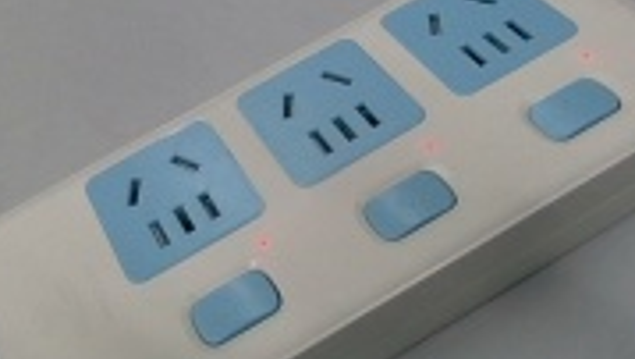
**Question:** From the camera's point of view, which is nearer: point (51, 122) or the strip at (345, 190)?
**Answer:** the strip at (345, 190)

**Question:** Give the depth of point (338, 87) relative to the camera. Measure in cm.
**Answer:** ~18.8 cm

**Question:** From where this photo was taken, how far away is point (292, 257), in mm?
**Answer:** ~163 mm

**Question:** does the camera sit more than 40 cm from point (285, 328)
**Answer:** no

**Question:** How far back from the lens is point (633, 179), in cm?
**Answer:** ~17.6 cm

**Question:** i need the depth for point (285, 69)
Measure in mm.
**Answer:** ~195 mm

